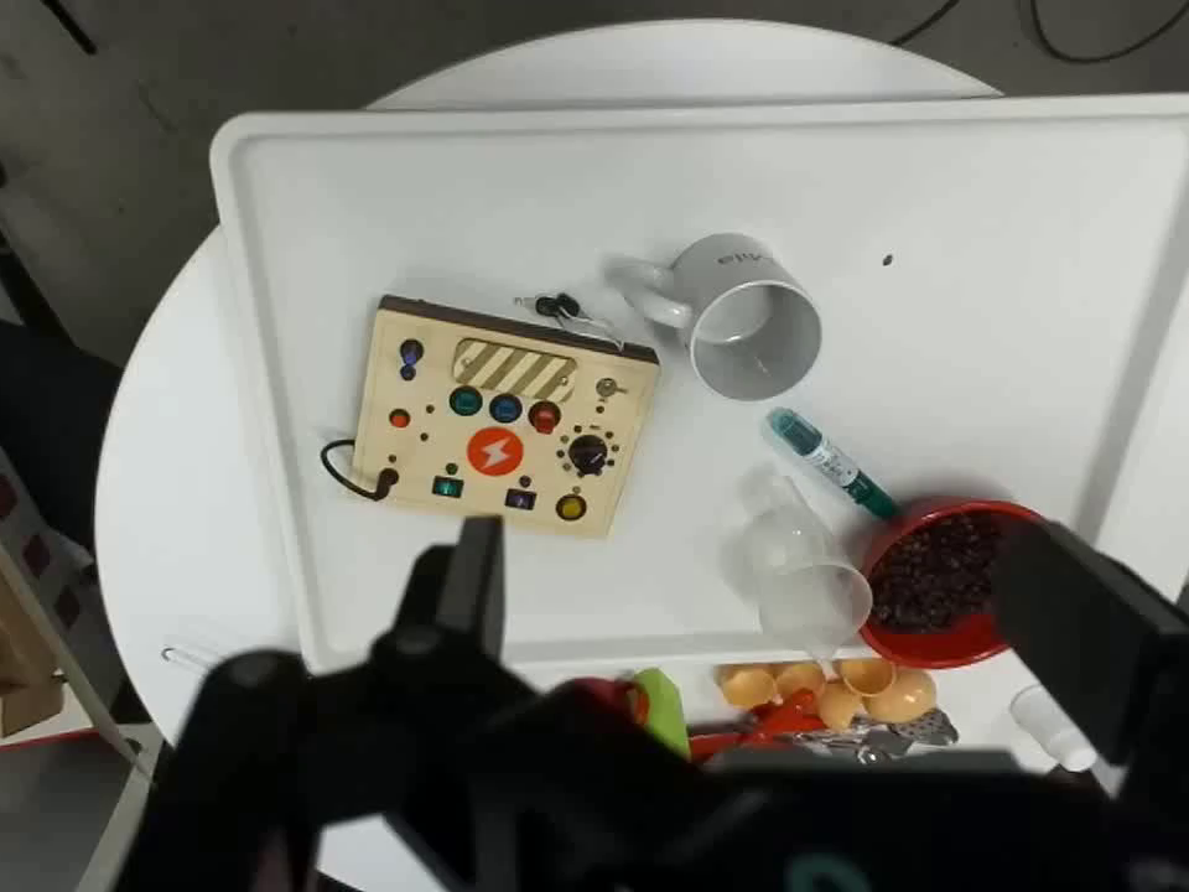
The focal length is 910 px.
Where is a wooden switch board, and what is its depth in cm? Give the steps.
Pixel: (426, 465)
Edge pixels: (362, 393), (637, 449)
Span in the image = sqrt((637 - 362)**2 + (449 - 393)**2) = 281 px
Physical span ~ 19.7 cm
Depth = focal length * physical span / span in the image = 910 * 19.7 / 281 = 63.8 cm
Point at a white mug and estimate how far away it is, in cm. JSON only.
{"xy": [714, 276], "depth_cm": 56.0}
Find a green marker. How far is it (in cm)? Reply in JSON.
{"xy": [832, 465], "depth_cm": 67.4}
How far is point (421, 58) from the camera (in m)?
1.30
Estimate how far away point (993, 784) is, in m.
0.09
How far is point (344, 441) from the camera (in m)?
0.67
